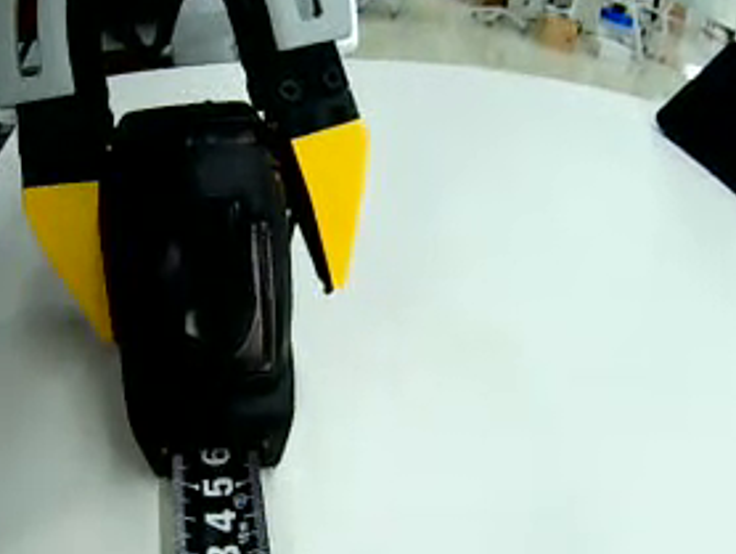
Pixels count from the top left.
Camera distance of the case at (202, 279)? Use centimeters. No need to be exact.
Depth: 12 cm.
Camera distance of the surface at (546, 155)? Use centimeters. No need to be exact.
Depth: 36 cm.
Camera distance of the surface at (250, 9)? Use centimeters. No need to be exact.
Depth: 13 cm.
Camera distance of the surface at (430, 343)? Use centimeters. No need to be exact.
Depth: 20 cm.
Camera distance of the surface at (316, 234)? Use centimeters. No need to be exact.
Depth: 15 cm.
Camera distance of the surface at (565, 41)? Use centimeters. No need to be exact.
Depth: 349 cm.
